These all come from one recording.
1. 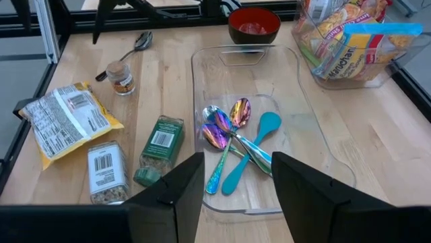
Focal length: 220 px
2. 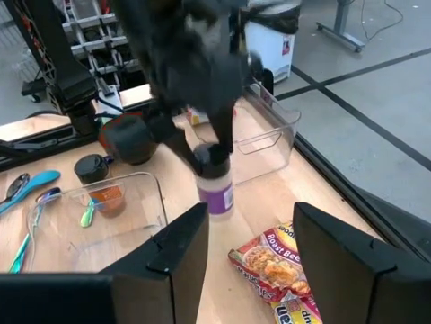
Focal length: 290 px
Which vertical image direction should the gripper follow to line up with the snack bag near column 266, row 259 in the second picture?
down
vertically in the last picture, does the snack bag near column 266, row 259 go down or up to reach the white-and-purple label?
up
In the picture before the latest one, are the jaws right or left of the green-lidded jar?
right
